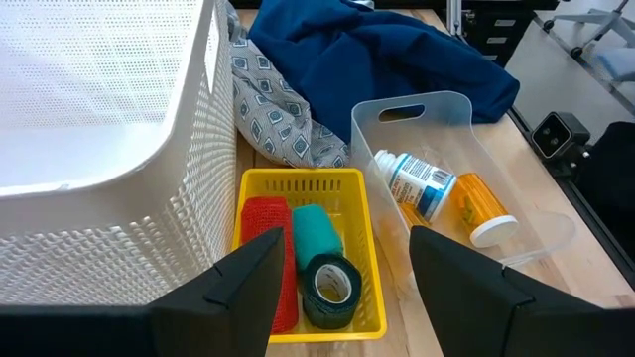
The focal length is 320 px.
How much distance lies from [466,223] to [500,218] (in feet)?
0.13

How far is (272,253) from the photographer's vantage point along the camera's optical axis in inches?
3.36

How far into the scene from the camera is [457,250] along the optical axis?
84 millimetres

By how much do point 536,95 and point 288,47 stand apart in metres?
2.35

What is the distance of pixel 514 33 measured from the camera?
29.60 inches

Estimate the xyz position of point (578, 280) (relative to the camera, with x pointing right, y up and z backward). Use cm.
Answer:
(26.3, -9.9, -32.3)

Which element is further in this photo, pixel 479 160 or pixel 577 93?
pixel 577 93

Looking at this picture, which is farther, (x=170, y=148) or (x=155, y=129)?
(x=155, y=129)

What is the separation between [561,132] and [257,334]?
45.5cm

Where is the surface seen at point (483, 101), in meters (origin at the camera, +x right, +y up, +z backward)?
(0.230, 0.114, -0.448)

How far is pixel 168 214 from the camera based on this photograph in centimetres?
10.6

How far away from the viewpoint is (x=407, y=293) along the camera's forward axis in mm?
304

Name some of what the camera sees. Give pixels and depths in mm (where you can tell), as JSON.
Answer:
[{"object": "red cylinder", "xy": [266, 215], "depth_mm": 266}, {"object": "clear tray", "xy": [437, 110]}]

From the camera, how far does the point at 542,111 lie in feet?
6.69

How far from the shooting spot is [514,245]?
13.58 inches

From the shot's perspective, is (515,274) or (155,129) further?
(155,129)

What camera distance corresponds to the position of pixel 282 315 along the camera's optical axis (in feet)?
0.78

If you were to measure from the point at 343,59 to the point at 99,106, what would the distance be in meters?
0.28
